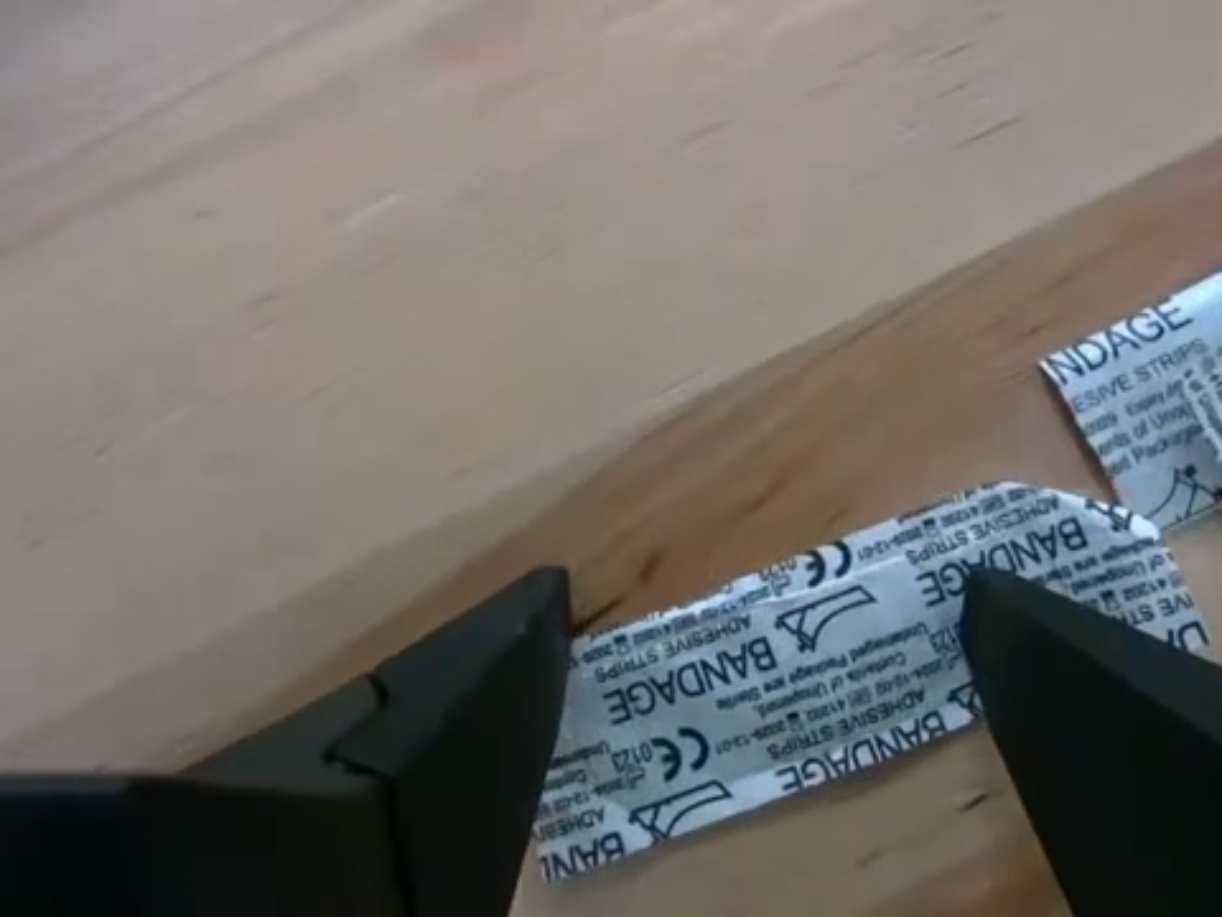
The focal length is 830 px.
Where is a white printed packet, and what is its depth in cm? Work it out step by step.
Position in the image: (782, 683)
Opposite edges: (803, 557), (878, 763)
Apparent span = √((878 - 803)² + (763 - 557)²) = 219 px
Real span ≈ 2.8 cm
Distance = focal length × real span / apparent span = 830 × 2.8 / 219 = 10.6 cm
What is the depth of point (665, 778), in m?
0.11
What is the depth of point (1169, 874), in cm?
6.6
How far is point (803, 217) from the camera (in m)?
0.12
